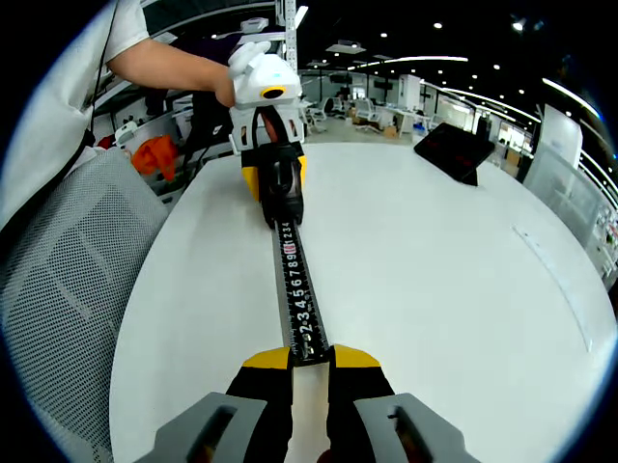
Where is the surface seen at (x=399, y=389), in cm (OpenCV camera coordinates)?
(6.0, 9.9, 10.5)

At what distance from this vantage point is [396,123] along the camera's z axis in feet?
12.246

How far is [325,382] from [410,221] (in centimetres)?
21.5

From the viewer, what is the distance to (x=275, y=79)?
16.0 cm

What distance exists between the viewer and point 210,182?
356 millimetres

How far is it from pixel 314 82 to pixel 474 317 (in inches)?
236.84

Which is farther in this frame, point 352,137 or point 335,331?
point 352,137

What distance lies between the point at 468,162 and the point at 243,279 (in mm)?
500

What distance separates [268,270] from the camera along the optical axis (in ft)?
0.619

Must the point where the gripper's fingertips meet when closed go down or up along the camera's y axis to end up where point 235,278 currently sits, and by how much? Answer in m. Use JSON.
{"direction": "up", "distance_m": 0.030}

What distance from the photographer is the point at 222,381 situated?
11.0cm

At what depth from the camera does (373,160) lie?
1.361 ft

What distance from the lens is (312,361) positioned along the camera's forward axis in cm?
10.7

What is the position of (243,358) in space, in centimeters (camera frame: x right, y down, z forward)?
(-4.9, 8.2, 12.5)

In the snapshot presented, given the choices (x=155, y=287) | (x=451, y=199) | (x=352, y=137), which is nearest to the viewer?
(x=155, y=287)

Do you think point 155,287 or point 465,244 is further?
point 465,244

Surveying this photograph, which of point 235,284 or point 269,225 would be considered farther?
point 269,225

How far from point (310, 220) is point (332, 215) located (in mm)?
30

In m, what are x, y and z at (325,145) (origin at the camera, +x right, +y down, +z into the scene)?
(0.038, -0.273, 0.511)

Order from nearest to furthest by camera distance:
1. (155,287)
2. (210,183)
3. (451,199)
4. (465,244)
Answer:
1. (155,287)
2. (465,244)
3. (451,199)
4. (210,183)

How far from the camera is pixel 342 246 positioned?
212mm

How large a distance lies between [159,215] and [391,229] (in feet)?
1.136

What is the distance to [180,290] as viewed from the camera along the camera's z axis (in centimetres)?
16.7

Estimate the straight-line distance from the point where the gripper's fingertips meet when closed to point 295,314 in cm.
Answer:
2.2

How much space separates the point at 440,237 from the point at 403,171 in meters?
0.213

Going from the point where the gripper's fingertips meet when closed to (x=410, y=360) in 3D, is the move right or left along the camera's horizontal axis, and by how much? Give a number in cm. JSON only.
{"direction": "right", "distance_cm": 6.8}

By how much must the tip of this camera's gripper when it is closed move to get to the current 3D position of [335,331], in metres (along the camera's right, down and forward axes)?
(0.014, 0.003, 0.017)
